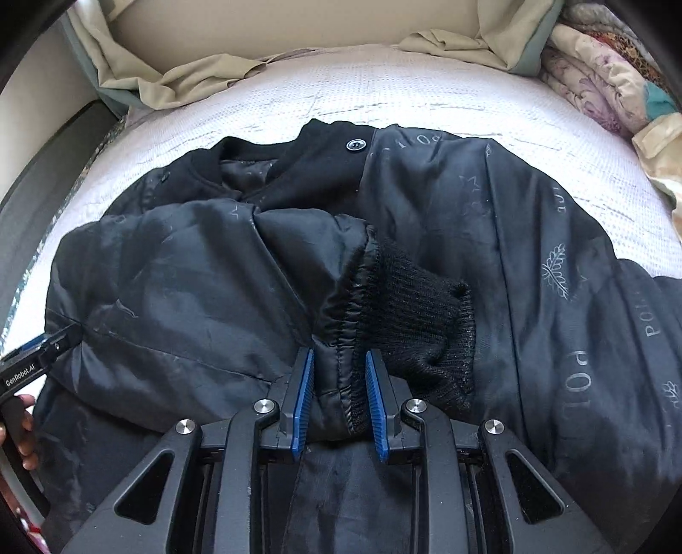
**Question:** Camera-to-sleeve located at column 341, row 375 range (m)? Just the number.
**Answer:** 0.094

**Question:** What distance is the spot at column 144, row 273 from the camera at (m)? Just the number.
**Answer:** 0.129

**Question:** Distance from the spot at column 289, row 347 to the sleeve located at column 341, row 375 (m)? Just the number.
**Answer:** 0.025

